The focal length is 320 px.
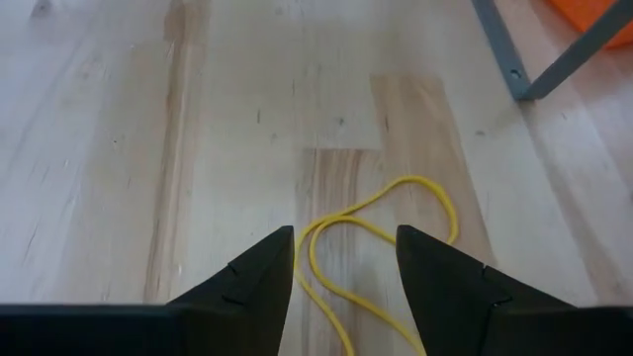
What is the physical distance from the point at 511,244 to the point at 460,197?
0.031m

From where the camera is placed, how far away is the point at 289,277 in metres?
0.091

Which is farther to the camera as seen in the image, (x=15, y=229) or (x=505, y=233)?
(x=505, y=233)

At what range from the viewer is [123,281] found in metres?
0.118

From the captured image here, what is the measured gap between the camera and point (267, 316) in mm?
70

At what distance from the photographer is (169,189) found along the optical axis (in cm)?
13.6

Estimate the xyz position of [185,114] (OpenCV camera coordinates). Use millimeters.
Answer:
(-64, -32, 152)

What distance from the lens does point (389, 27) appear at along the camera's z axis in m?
0.199

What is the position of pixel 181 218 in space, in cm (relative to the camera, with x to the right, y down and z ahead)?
(-5.7, 1.5, 13.1)

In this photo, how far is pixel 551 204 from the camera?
0.160m

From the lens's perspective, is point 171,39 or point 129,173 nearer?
point 129,173

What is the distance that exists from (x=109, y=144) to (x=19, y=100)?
0.048m

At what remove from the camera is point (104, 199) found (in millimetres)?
130

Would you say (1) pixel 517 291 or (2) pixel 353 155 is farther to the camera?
(2) pixel 353 155

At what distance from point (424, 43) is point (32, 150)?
0.691 feet

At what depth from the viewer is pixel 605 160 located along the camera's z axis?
6.99 inches

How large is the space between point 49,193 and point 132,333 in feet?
0.420

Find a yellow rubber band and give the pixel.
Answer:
[378,230]
